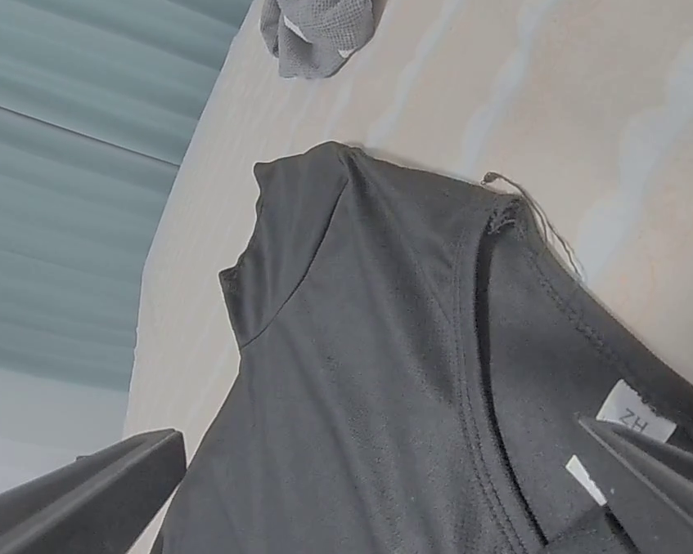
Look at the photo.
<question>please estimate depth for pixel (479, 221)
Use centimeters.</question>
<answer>15.0 centimeters</answer>
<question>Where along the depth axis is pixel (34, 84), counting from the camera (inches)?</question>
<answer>50.1 inches</answer>
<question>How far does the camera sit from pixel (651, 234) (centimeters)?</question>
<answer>10.3 centimeters</answer>
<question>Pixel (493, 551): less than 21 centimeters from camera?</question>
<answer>Yep</answer>
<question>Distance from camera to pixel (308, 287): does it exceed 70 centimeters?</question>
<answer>Nope</answer>
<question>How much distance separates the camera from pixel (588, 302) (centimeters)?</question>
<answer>11.6 centimeters</answer>
